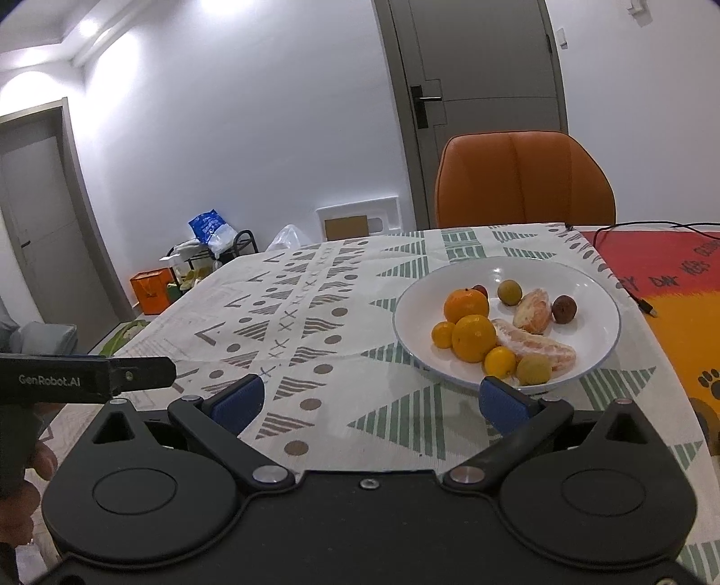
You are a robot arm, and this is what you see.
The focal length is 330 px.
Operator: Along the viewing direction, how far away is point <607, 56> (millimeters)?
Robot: 782mm.
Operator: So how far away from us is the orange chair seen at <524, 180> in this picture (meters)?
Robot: 0.771m.
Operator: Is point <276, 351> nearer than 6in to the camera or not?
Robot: No.
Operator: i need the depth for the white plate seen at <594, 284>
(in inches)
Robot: 11.1in.
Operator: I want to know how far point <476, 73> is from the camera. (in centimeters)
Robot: 137.2cm.
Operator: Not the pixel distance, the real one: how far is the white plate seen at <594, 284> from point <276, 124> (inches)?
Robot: 73.3in.
